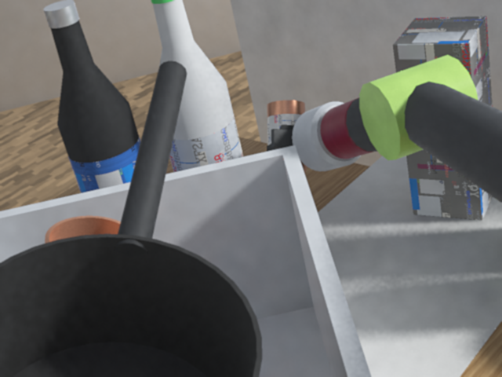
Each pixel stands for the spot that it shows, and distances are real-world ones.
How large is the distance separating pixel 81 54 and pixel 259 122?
2.043ft

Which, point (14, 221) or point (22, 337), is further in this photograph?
point (14, 221)

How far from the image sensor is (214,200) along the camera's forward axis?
28.78 inches

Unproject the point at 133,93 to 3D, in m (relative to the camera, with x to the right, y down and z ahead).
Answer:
(-0.448, -0.361, 3.155)

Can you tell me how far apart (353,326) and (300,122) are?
35.4 centimetres

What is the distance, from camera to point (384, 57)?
3.759 ft

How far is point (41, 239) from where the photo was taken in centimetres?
73.3

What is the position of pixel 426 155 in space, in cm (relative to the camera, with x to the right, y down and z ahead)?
(18.2, -3.4, 85.8)

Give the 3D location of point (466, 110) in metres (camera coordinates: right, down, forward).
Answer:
(0.153, -0.055, 0.586)

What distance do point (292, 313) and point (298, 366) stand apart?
75mm

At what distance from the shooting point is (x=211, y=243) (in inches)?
29.58

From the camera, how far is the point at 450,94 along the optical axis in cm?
62.8

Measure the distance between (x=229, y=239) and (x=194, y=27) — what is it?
2602 millimetres

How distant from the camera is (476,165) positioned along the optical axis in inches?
21.35

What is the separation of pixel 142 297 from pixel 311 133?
12.72 inches

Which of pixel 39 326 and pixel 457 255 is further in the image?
pixel 457 255

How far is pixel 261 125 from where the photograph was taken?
4.581ft

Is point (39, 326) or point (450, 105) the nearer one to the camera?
point (39, 326)

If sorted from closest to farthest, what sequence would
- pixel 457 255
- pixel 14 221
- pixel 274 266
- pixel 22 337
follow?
pixel 22 337 → pixel 14 221 → pixel 274 266 → pixel 457 255

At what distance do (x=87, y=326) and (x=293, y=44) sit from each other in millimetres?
794

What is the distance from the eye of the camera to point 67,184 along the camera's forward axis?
2.59 m

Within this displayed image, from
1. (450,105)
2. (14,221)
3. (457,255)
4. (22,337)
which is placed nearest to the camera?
(22,337)

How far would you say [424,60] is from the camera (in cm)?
80.3
